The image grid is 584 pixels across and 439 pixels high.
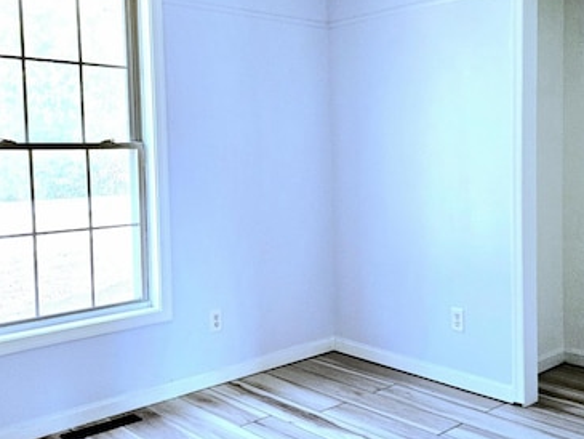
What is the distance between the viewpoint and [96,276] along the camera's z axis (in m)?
3.48

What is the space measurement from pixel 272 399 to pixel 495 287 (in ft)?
4.31

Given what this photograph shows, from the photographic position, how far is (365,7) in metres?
3.97

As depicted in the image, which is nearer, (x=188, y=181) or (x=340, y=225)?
(x=188, y=181)

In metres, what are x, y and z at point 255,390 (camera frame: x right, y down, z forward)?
(-0.20, 0.94, 3.77)

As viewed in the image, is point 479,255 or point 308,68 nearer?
point 479,255

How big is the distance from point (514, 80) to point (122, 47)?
1994 mm

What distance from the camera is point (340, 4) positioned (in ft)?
13.6

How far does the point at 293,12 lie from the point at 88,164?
156 centimetres

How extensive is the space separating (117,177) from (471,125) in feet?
6.09

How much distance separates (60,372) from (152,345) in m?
0.48

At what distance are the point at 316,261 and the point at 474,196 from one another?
121cm

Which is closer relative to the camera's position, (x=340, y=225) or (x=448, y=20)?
(x=448, y=20)

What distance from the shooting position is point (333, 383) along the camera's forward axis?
381cm

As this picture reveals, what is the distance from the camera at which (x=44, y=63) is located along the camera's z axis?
10.5ft

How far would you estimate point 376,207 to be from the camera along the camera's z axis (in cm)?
406

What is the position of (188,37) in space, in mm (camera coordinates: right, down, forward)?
(-552, -973, 3584)

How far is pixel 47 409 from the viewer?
3.28m

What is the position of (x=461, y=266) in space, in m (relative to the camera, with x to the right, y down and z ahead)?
(0.93, 0.26, 3.61)

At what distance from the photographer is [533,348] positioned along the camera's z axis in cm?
338

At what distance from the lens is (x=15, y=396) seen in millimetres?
3174
